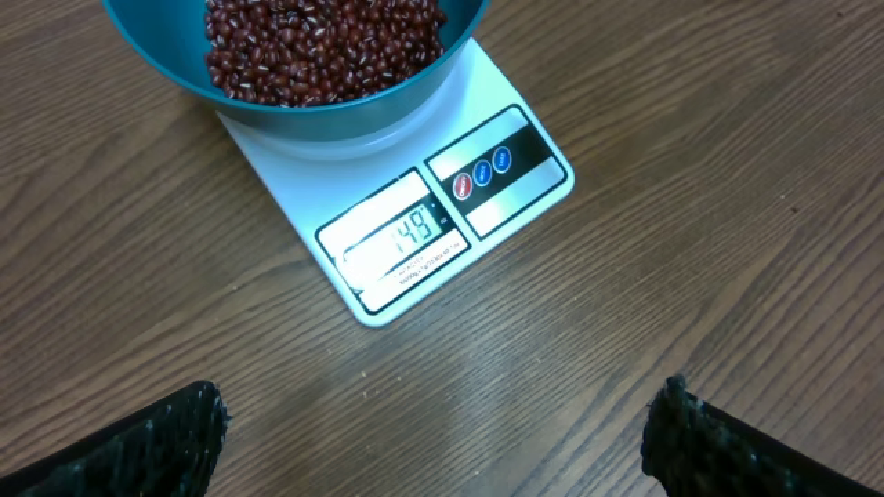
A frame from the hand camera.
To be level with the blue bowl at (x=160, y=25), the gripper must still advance 6.2 inches.
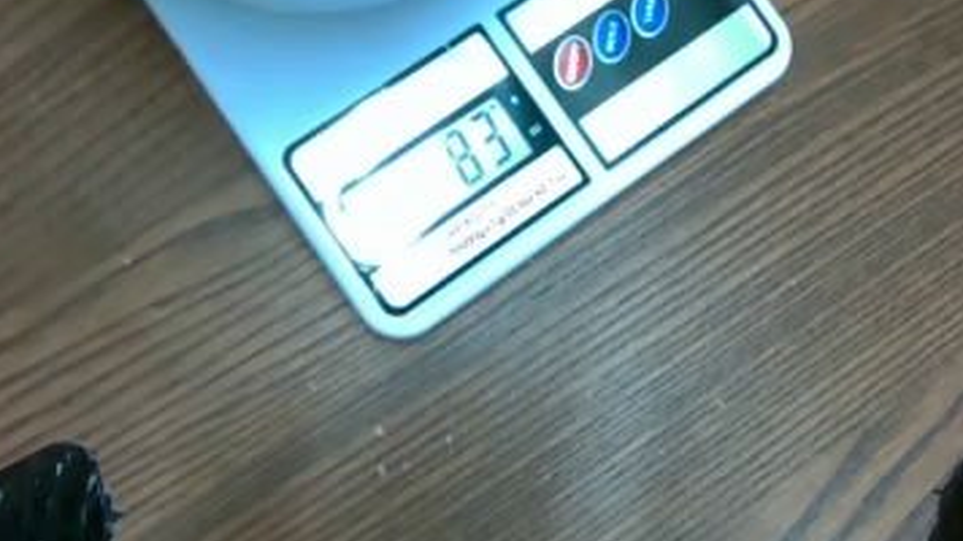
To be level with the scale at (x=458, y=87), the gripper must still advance 6.5 inches.
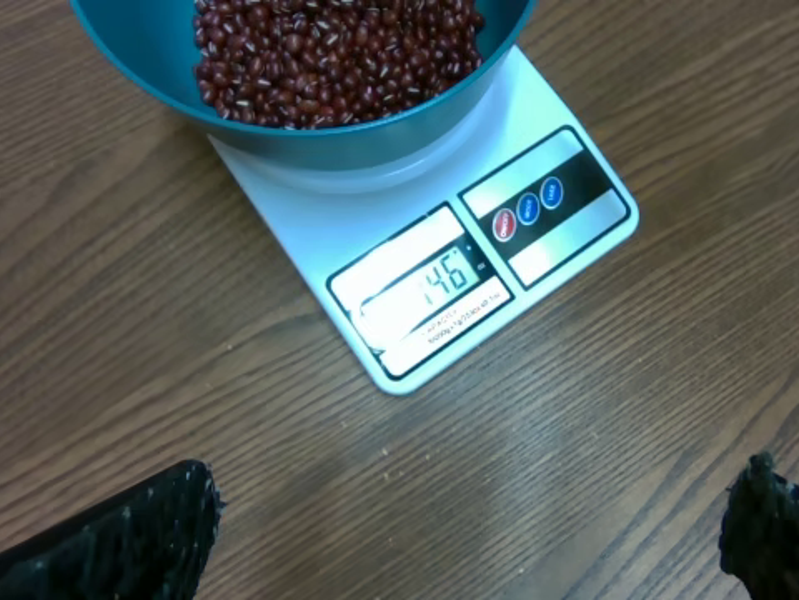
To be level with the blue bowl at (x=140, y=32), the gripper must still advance 6.2 inches.
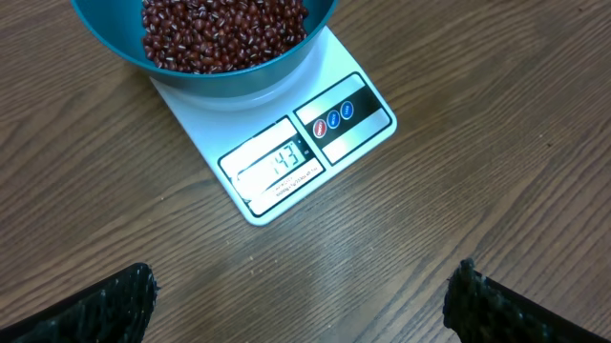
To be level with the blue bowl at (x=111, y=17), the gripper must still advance 6.2 inches.
